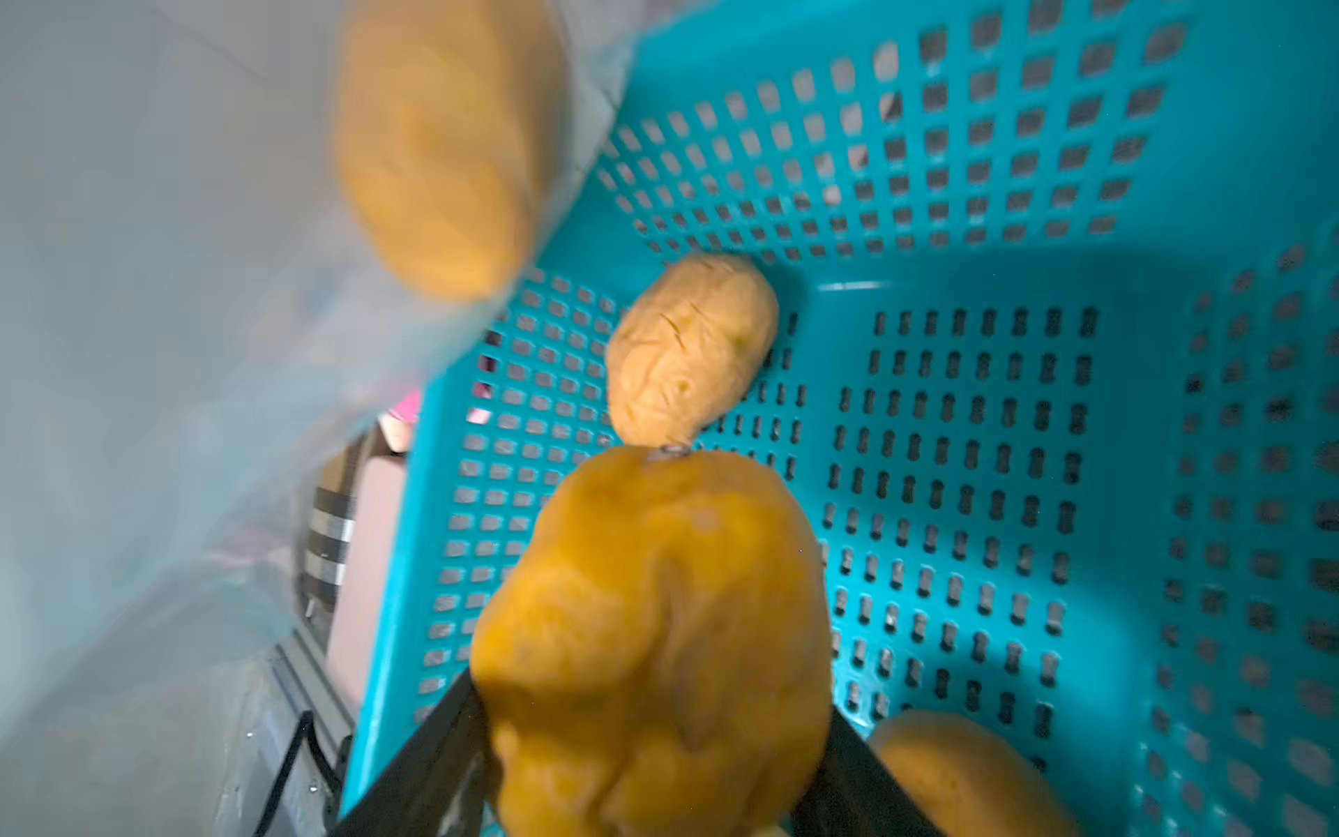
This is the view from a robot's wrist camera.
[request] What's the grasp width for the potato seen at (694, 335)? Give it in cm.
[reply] 5.9 cm
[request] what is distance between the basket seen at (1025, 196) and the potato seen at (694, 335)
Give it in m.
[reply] 0.107 m
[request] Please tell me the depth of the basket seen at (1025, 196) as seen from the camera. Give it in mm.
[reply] 137 mm
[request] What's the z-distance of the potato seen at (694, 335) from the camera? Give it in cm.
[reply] 18.1 cm
